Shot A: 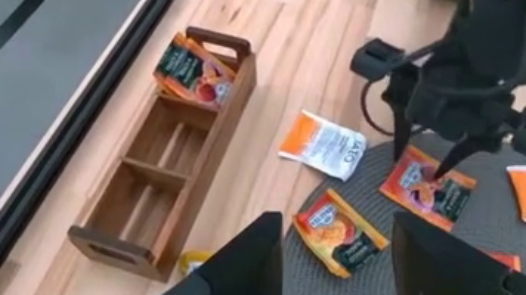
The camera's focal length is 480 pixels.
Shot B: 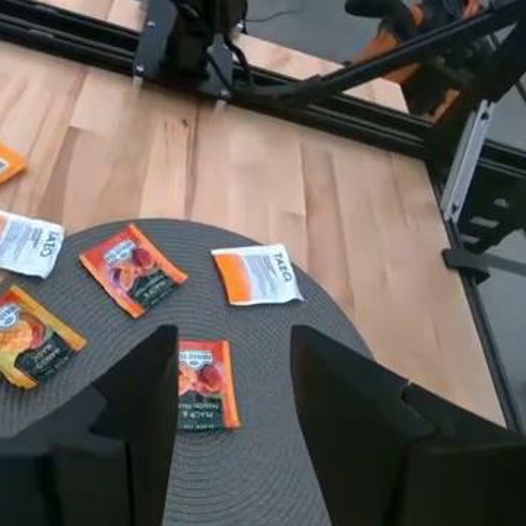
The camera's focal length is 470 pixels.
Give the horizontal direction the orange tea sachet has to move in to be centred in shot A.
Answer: Left.
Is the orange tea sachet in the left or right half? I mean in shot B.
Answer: Left.
